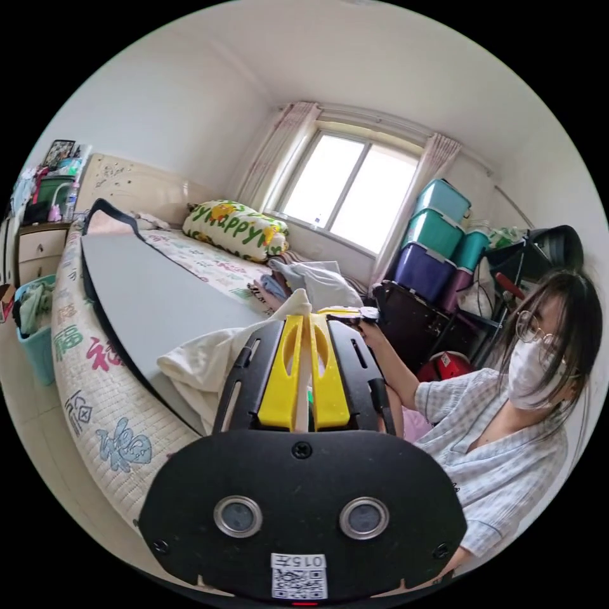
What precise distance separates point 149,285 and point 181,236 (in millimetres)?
1183

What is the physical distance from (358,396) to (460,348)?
4.609ft

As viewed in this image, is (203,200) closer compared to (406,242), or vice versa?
(406,242)

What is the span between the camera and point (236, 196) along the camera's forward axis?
1.83m

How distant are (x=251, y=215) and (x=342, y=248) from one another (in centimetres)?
93.2

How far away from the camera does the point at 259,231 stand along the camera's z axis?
4.411 feet

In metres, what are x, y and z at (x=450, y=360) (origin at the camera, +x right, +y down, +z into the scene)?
(0.818, 0.274, 0.807)

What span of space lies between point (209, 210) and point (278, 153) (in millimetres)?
1104

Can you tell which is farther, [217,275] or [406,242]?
[406,242]

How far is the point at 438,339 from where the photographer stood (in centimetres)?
99.8

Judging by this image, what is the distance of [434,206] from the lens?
964 mm

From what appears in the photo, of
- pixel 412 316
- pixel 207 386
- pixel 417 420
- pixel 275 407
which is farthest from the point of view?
pixel 412 316

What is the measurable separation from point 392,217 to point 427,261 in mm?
942

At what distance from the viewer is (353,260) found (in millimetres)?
1698

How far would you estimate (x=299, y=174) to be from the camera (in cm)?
185.8

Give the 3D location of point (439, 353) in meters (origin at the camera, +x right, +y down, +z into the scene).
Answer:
(0.854, 0.267, 0.944)

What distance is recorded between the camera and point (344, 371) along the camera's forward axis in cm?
8.0

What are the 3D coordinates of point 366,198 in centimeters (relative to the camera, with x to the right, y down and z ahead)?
(66.8, -128.1, 172.3)

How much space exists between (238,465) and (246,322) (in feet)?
1.61

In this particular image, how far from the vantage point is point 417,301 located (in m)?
1.06

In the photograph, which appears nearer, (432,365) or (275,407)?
(275,407)

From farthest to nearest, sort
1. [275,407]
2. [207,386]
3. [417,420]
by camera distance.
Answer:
1. [417,420]
2. [207,386]
3. [275,407]

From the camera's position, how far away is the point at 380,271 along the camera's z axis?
1461mm
